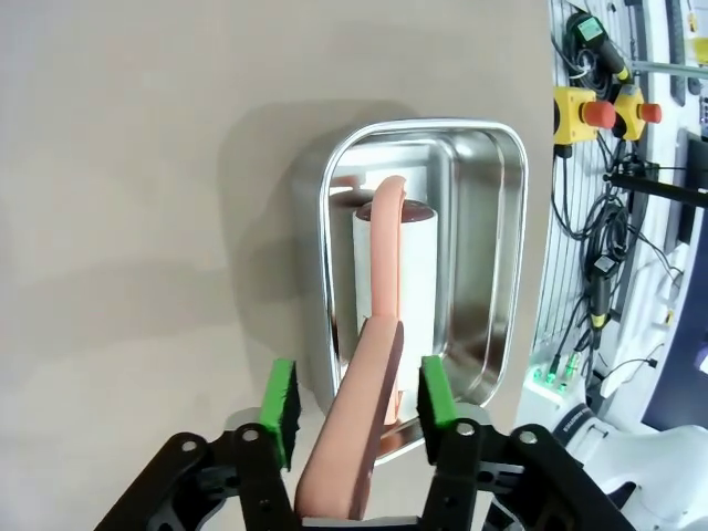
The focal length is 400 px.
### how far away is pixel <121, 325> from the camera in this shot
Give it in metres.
0.173 m.

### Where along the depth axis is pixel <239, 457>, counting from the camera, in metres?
0.089 m.

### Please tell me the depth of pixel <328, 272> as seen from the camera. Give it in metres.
0.161 m.

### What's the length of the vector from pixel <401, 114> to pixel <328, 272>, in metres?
0.113 m.

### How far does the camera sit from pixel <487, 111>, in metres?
0.249 m.

